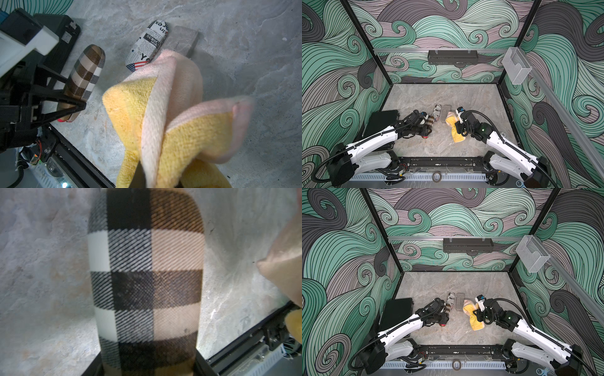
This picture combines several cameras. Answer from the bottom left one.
<question>I'm trying to figure out if the spot at x=274, y=299 or the plaid eyeglass case at x=147, y=279 is closer to the camera. Which?</question>
<answer>The plaid eyeglass case at x=147, y=279</answer>
<question>How far off is the spot at x=52, y=213 from the plaid eyeglass case at x=147, y=279? Report lengths in millimeters.</question>
<answer>~180 millimetres</answer>
<question>depth from camera for the spot at x=232, y=217
Report lengths in millimeters.</question>
<answer>~234 millimetres</answer>
<question>The spot at x=39, y=297 further away than the spot at x=250, y=345? Write 1 for yes and 0 for no.</question>
<answer>0</answer>
<question>For my depth test, please say which of the spot at x=52, y=213 and the spot at x=202, y=296 is the farther object.</question>
<answer>The spot at x=202, y=296</answer>
